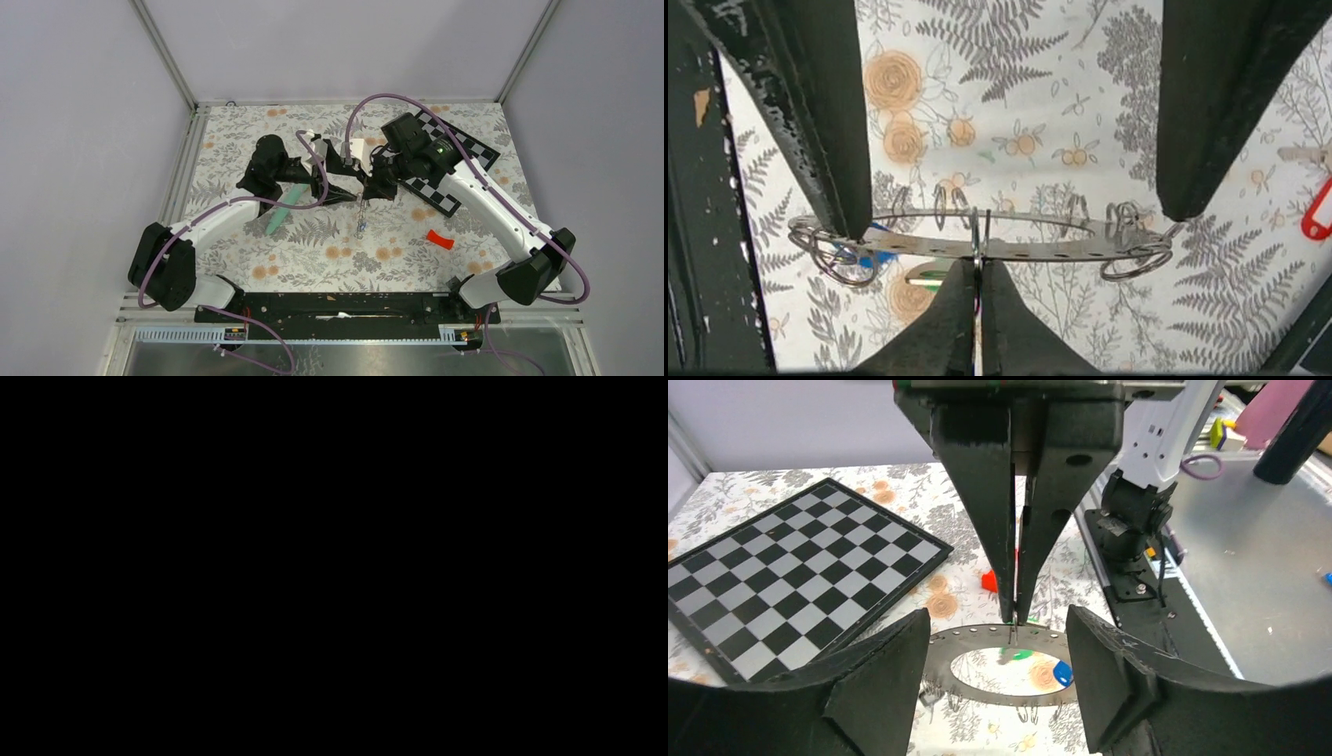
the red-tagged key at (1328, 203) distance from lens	38.4 centimeters
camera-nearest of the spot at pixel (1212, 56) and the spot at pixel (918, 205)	the spot at pixel (1212, 56)
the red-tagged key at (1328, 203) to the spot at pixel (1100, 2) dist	20.5 centimeters
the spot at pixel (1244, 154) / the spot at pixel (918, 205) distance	22.3 centimeters
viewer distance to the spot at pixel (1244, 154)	38.3 centimeters
